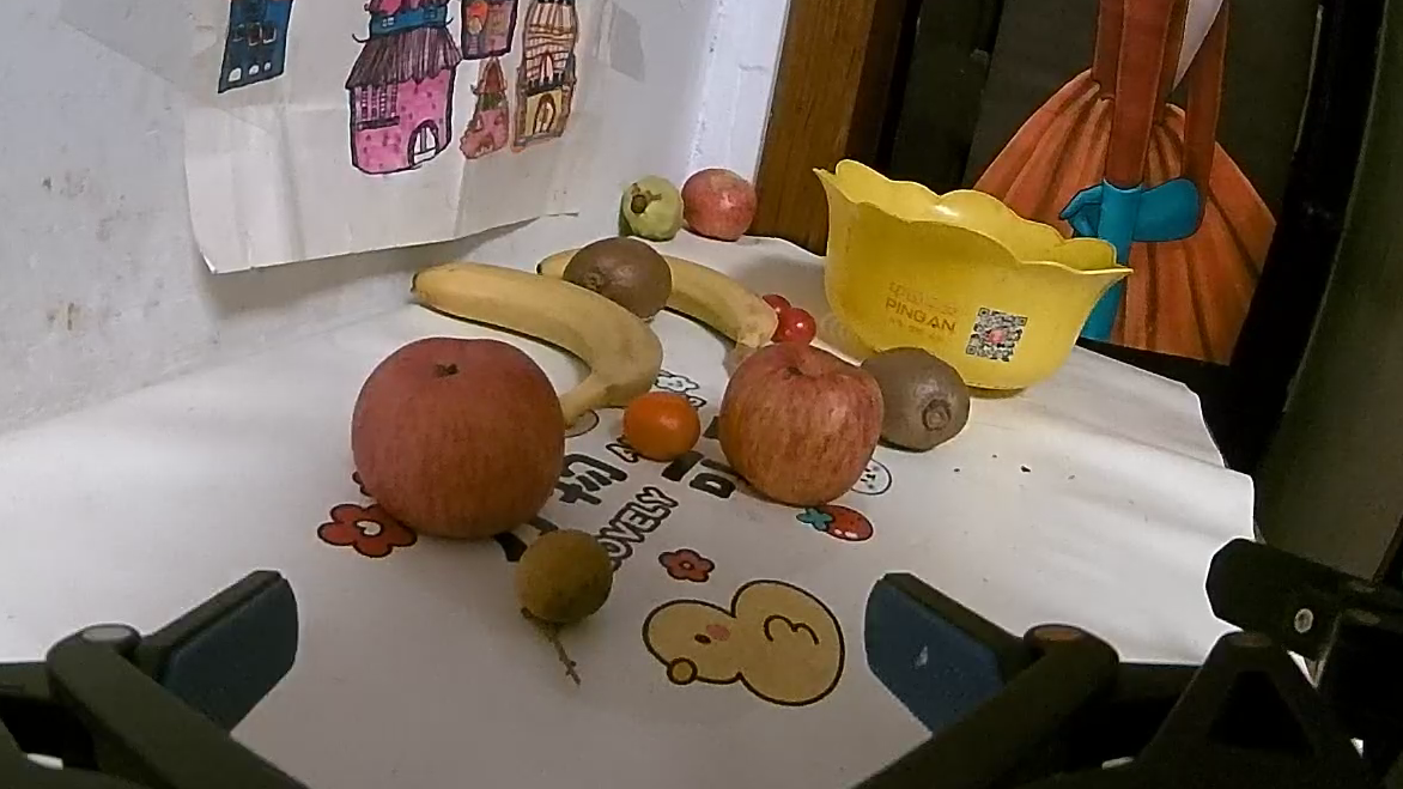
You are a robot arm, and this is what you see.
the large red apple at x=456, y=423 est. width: 6.7 centimeters
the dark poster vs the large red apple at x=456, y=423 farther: The dark poster
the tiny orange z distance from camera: 35.7 centimeters
